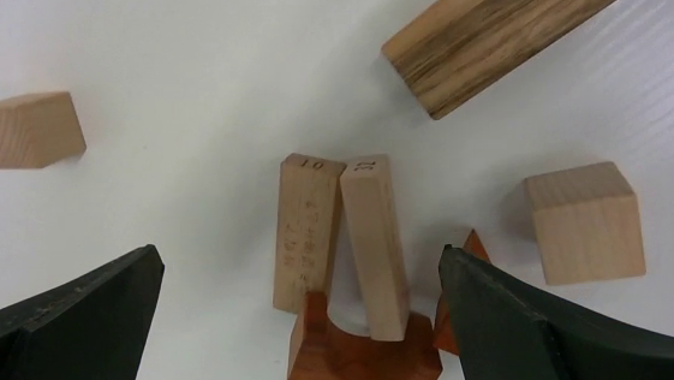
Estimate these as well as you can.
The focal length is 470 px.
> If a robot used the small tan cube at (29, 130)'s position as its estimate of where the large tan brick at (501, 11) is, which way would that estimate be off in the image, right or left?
left
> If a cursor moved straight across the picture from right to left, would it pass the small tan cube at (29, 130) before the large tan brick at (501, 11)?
no
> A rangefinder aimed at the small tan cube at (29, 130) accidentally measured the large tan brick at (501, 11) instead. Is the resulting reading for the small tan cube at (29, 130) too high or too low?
too low
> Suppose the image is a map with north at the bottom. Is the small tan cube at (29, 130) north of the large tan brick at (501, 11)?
yes
